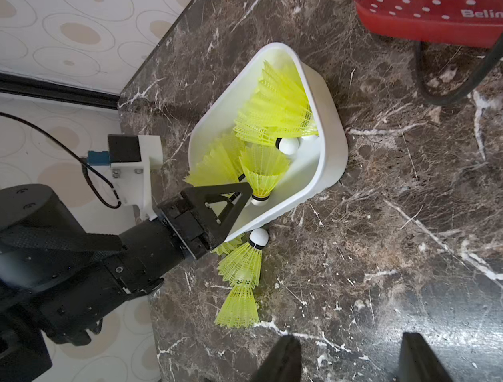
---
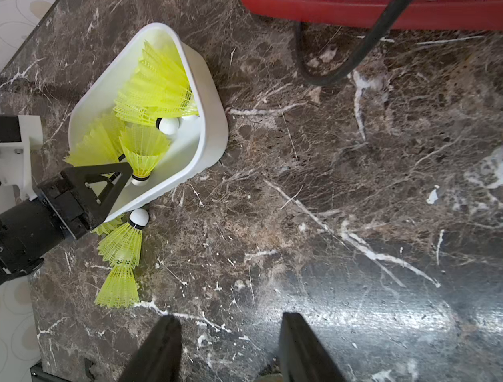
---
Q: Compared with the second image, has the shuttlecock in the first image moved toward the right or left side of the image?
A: Right
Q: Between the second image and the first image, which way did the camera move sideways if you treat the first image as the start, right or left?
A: Right
